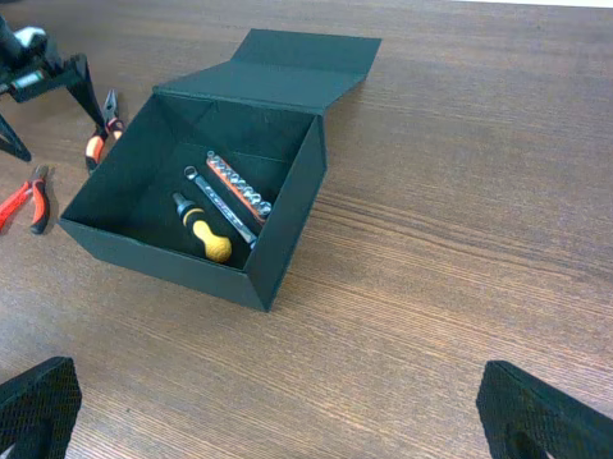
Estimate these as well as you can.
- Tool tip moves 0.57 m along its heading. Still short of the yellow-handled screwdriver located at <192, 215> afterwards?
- no
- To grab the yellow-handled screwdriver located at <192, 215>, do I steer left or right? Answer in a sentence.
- In the photo, the yellow-handled screwdriver located at <192, 215> is found to the left of the gripper.
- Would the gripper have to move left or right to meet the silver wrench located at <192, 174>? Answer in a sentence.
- With the gripper as reference, the silver wrench located at <192, 174> sits to the left.
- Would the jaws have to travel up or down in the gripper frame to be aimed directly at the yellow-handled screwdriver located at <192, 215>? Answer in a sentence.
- To aim directly at the yellow-handled screwdriver located at <192, 215>, the end effector must shift, in its own frame, down.
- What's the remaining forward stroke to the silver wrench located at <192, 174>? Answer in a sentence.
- The approach depth from the fingertips to the silver wrench located at <192, 174> is about 0.395 m.
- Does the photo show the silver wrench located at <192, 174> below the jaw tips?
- No.
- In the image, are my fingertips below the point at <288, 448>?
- No.
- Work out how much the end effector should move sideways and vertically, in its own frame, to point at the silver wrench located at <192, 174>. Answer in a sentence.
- To center the silver wrench located at <192, 174> on the tool axis, the gripper moves 0.102 m left and 0.073 m down.
